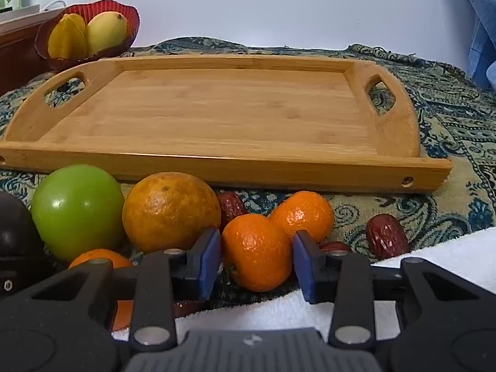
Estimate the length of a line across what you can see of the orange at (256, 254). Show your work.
True size ~ 3.4 cm
Edge pixels: (254, 214), (259, 291)
Apparent size = sqrt((259 - 254)**2 + (291 - 214)**2) = 77 px
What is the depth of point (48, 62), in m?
0.542
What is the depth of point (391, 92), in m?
0.292
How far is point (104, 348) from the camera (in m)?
0.050
